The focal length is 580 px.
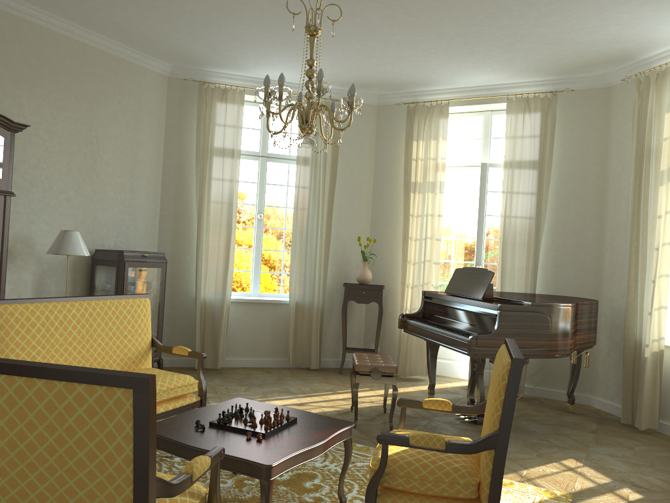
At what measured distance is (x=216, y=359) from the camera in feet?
22.7

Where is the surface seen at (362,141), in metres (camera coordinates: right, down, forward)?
(0.37, -1.46, 7.67)

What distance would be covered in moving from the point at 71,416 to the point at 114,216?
4990 millimetres

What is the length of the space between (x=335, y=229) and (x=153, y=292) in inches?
97.9

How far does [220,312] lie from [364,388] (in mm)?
1916

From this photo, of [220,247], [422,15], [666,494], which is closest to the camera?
[666,494]

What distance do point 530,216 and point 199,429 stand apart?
4711mm

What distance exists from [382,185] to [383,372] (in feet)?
10.8

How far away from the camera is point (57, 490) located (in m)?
1.81

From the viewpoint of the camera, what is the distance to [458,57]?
6036 mm

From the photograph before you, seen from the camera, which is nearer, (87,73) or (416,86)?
(87,73)

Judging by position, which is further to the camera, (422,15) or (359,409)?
(359,409)

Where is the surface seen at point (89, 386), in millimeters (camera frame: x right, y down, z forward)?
(-738, 407, 1747)

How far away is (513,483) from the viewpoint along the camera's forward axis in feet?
12.9

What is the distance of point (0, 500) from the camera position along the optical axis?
185cm

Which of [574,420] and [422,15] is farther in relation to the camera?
[574,420]

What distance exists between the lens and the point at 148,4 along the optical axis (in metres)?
5.18

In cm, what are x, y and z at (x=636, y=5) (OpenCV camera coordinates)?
(241, -196, 462)

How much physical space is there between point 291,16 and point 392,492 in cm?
420

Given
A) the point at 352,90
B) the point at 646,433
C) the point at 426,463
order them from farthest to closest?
the point at 646,433 > the point at 352,90 > the point at 426,463

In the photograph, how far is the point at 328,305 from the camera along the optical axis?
757 cm

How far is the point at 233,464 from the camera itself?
2.77 meters

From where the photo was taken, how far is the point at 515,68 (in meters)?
6.27
